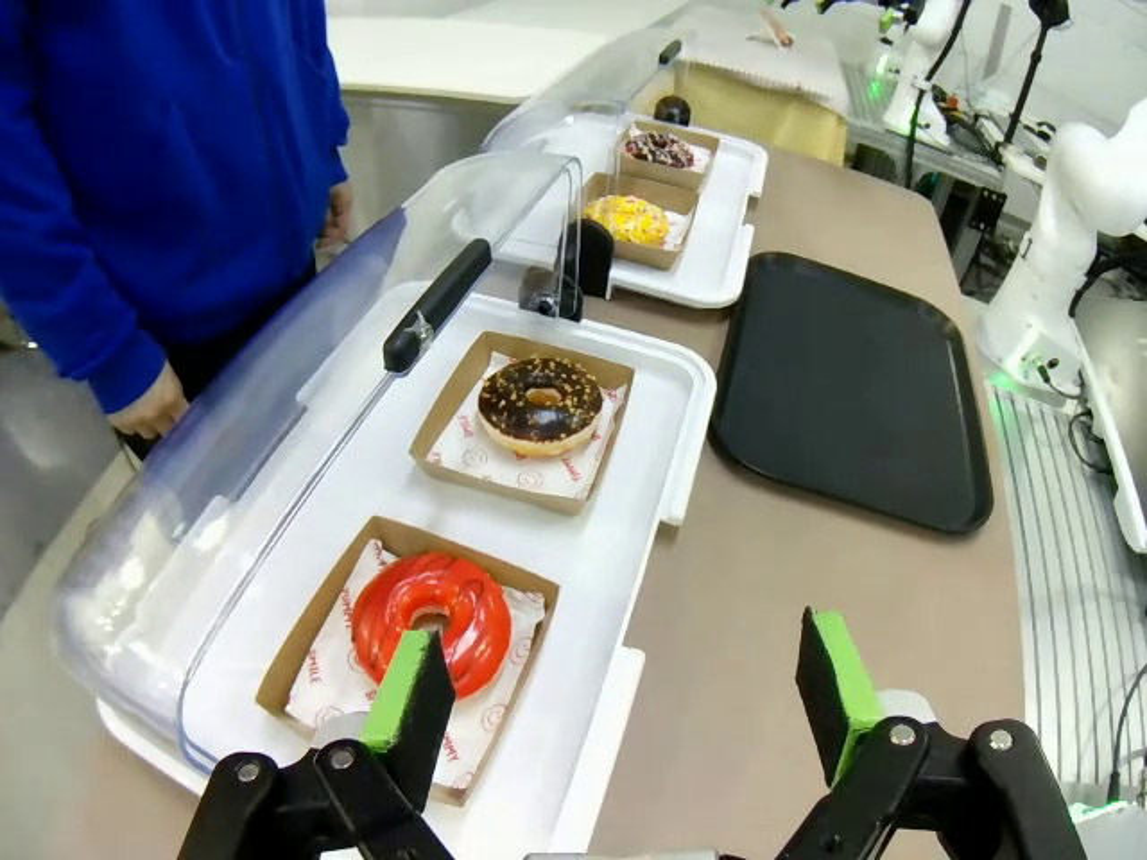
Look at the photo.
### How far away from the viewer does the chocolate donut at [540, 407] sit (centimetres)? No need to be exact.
About 48cm.

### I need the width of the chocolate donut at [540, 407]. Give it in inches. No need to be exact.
4in

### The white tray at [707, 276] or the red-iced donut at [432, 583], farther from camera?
It's the white tray.

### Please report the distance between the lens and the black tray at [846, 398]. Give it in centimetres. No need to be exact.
Roughly 56cm.

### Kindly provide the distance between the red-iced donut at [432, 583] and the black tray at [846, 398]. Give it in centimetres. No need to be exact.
It's about 41cm.

